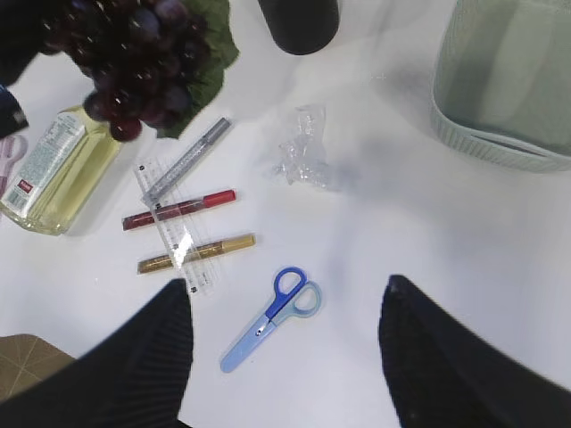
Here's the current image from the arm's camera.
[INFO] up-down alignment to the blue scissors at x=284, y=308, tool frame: down by 20.8cm
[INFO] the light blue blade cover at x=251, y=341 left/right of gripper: left
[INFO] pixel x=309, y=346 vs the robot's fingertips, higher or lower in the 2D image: lower
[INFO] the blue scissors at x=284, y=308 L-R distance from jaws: right by 0.5cm
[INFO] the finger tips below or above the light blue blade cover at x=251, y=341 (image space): above
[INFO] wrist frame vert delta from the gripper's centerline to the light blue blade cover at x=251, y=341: down by 23.7cm
